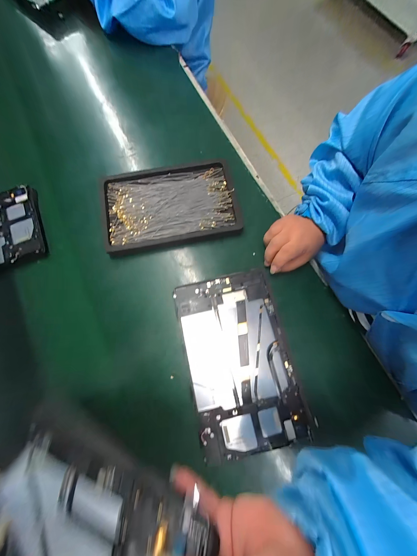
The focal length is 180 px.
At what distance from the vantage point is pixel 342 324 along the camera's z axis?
0.304 metres

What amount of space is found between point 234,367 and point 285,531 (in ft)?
0.479

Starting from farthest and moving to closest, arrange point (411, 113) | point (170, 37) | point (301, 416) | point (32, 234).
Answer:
1. point (170, 37)
2. point (32, 234)
3. point (301, 416)
4. point (411, 113)

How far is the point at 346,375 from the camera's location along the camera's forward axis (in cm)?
28.6

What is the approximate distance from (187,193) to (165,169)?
70 millimetres

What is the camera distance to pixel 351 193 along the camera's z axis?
0.852 feet

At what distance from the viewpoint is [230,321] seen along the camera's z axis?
0.277m

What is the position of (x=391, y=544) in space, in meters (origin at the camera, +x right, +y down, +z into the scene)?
(0.120, 0.174, 0.117)

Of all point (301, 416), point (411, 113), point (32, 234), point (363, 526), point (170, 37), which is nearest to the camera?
point (363, 526)

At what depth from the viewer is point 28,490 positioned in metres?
0.162

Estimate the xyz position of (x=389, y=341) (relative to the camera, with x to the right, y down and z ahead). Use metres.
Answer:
(0.235, 0.082, 0.231)

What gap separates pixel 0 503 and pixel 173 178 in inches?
17.61

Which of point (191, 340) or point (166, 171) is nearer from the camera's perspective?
point (191, 340)

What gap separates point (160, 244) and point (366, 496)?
1.162 feet

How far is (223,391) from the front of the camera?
0.256m

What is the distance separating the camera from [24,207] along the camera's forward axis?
340mm

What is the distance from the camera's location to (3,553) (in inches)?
5.24

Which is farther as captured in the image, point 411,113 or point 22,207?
point 22,207

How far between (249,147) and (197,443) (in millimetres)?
1637

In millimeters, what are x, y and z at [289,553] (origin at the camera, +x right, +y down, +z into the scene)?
(51, 173, 112)

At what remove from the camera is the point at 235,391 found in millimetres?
256

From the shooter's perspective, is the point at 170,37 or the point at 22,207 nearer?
the point at 22,207

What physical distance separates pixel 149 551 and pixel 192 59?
1012 mm
